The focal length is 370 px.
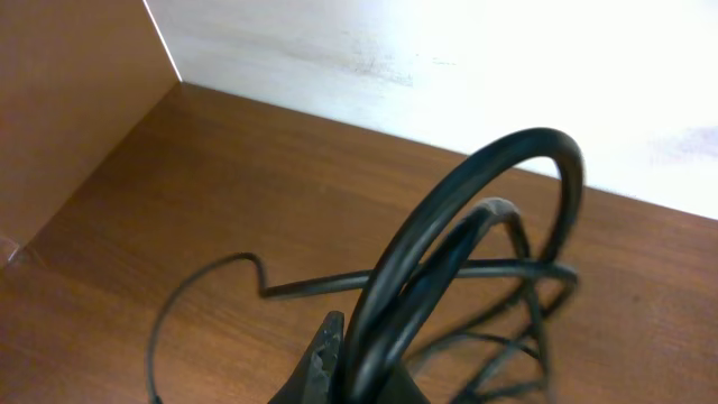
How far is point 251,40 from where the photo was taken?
2.056ft

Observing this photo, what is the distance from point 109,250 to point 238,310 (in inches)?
8.88

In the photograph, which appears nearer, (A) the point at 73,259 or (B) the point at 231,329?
(B) the point at 231,329

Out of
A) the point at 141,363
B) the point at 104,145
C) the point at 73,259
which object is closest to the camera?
the point at 141,363

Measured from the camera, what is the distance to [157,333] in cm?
47.8

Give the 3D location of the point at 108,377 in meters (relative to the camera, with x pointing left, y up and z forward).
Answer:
(0.313, -0.217, 0.447)

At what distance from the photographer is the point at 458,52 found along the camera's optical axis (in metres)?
0.526

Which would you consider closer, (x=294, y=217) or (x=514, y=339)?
(x=514, y=339)

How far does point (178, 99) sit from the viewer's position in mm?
731

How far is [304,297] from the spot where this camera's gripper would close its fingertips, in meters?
0.436

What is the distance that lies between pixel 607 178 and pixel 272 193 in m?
0.571

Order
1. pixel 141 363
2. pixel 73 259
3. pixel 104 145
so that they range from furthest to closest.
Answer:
pixel 104 145
pixel 73 259
pixel 141 363

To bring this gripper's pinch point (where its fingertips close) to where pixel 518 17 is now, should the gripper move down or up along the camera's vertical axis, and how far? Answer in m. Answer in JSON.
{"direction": "up", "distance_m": 0.271}

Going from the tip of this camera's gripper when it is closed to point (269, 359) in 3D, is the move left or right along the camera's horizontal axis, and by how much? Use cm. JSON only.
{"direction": "left", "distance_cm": 11.5}

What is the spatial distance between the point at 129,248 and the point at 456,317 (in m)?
0.490

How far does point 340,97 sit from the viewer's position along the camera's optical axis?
664mm

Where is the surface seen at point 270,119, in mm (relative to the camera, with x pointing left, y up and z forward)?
(174, 162, 708)

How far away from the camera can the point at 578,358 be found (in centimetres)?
47.9

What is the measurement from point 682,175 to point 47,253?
38.51 inches

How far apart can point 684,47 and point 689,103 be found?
0.087 m

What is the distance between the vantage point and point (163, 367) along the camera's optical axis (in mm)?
456

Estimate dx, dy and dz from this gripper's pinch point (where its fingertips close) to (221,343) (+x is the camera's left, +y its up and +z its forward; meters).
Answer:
(0.180, -0.151, 0.378)

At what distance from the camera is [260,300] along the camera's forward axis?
20.02 inches

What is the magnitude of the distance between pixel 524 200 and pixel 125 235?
0.648 m

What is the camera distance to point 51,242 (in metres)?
0.544

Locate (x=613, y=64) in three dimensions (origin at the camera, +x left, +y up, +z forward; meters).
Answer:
(-0.330, 0.181, 0.471)
